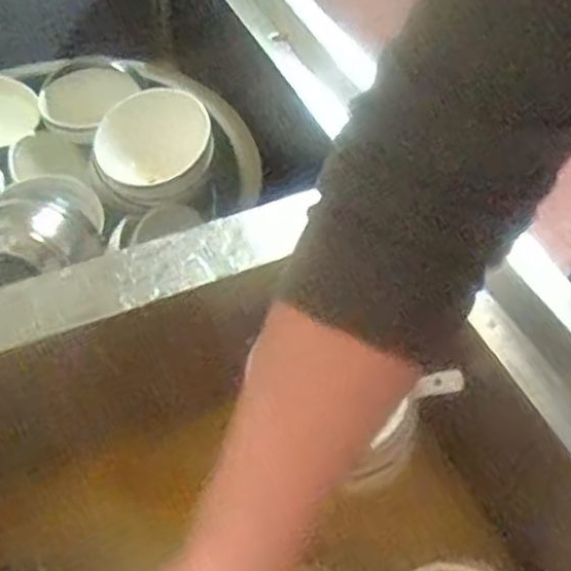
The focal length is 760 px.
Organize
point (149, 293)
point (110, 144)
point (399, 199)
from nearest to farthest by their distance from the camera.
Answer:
point (399, 199) < point (149, 293) < point (110, 144)

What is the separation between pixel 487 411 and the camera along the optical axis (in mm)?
557

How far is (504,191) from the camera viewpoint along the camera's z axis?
1.253ft

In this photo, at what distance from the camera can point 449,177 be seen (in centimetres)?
38.7

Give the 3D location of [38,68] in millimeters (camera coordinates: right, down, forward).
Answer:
(-283, -249, 837)

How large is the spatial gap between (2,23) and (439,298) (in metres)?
0.713

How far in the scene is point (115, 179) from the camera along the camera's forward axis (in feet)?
2.303

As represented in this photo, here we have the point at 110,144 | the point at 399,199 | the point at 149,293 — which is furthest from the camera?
the point at 110,144

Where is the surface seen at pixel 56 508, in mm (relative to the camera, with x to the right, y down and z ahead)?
(-156, 149, 537)

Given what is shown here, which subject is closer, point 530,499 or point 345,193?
point 345,193

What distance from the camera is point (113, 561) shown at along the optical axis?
55.9 centimetres

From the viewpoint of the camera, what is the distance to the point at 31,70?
832 mm

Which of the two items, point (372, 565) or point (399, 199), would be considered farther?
point (372, 565)

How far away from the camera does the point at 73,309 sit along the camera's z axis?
0.500 m

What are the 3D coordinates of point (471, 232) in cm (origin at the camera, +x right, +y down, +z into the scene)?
(9.5, -2.8, 38.8)

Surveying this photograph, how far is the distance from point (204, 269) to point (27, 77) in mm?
449

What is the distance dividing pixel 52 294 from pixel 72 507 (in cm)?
14.9

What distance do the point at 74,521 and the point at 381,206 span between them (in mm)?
317

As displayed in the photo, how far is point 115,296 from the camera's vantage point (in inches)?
20.00

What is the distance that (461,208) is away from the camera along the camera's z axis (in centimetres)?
38.6

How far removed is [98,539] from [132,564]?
3.2 centimetres

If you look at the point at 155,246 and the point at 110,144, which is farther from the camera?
the point at 110,144

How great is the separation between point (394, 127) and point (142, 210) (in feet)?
1.183
